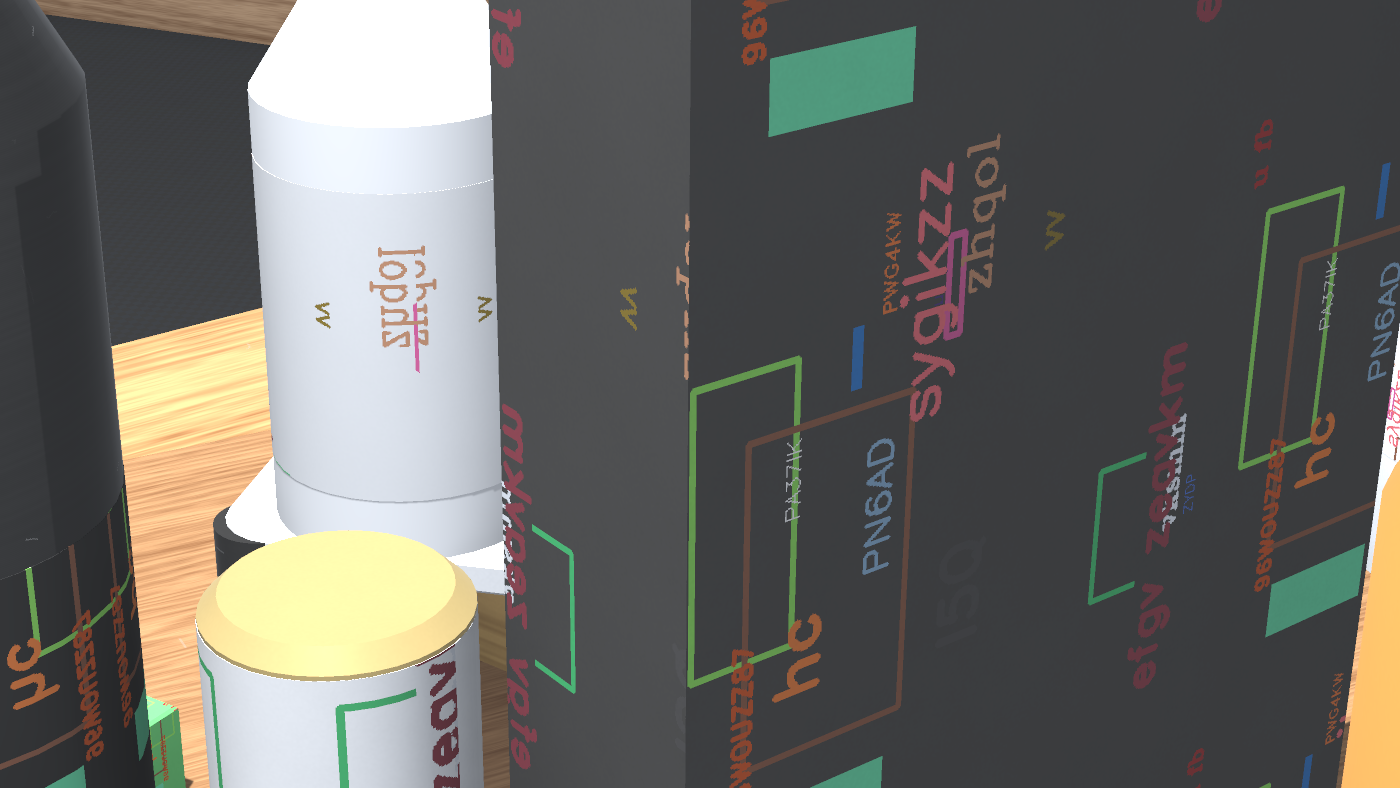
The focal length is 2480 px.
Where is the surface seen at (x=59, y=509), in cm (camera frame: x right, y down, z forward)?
(-11.3, 2.0, 43.8)

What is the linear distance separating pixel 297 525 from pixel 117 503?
108 millimetres

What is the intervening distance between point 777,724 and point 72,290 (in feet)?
0.473

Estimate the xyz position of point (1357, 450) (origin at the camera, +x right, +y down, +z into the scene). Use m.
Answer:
(0.138, 0.012, 0.521)

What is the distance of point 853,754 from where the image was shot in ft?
1.483

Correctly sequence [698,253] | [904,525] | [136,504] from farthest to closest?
[136,504] > [904,525] > [698,253]

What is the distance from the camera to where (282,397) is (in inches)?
21.81

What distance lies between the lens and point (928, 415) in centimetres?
43.3

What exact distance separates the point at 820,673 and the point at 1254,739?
0.455ft

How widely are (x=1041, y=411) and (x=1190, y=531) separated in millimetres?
60

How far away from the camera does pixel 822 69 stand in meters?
0.390

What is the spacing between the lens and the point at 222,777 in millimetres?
469

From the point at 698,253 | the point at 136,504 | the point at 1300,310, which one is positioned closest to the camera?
the point at 698,253

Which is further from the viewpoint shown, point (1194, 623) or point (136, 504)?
point (136, 504)

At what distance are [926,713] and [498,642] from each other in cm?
25.7

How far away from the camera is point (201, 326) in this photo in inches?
36.49

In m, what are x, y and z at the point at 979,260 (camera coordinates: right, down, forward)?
(0.048, -0.023, 0.428)

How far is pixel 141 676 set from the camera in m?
0.481

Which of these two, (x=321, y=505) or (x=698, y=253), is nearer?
(x=698, y=253)

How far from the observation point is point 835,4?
0.387 m

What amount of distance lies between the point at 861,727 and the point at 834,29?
133mm

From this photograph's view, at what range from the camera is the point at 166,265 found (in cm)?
291.3
